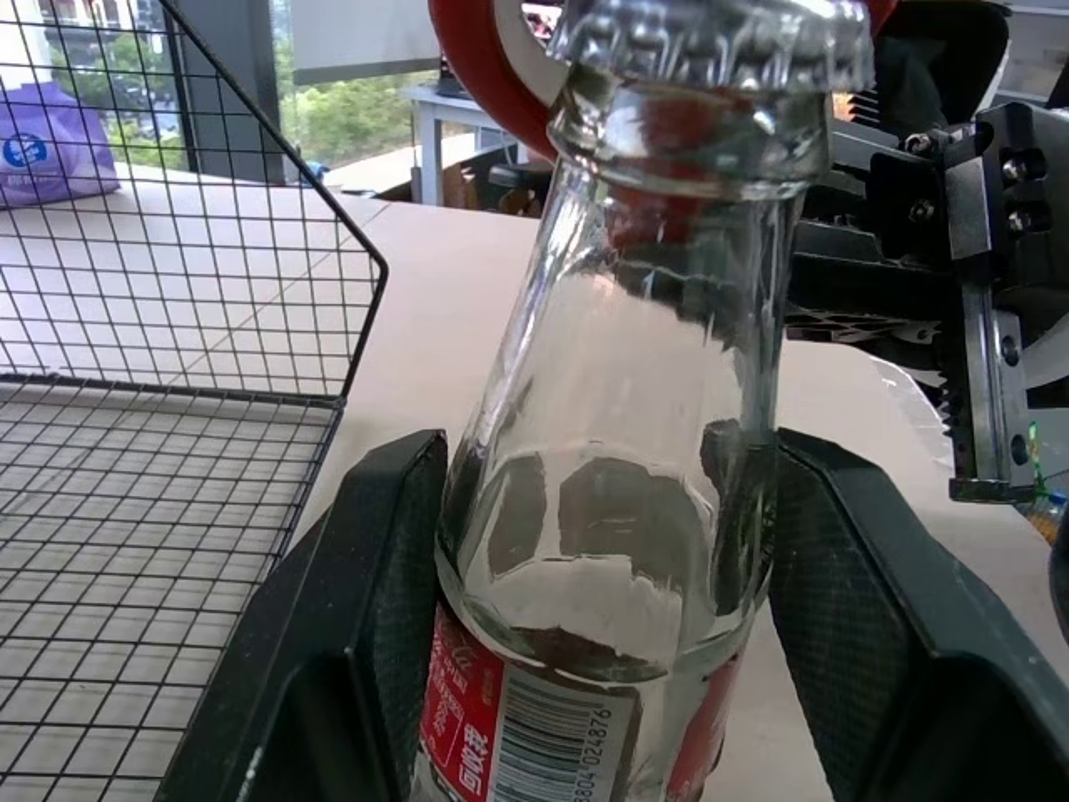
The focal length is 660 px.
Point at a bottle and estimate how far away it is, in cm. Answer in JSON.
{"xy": [692, 192], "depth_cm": 7.1}
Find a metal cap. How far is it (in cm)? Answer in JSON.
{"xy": [670, 54], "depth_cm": 6.4}
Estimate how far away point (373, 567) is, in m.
0.066
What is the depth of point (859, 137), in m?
0.133
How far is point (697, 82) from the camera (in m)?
0.064
